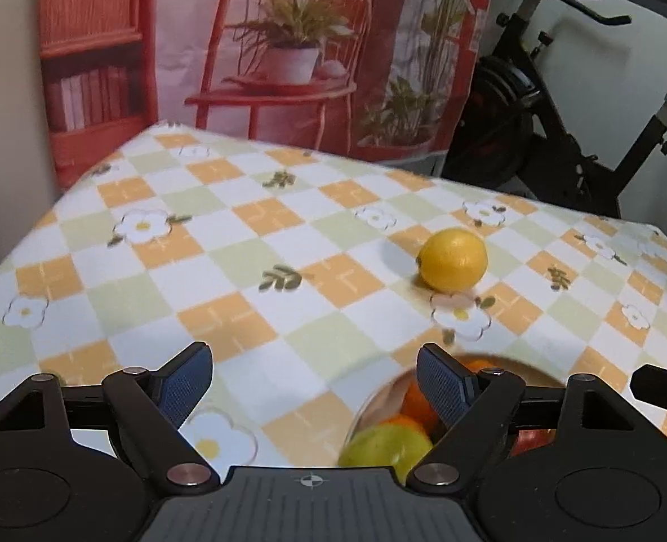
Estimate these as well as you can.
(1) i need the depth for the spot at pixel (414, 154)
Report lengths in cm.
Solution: The depth is 132.7 cm.
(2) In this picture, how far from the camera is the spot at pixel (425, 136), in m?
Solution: Depth: 1.298 m.
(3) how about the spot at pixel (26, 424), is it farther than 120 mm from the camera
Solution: No.
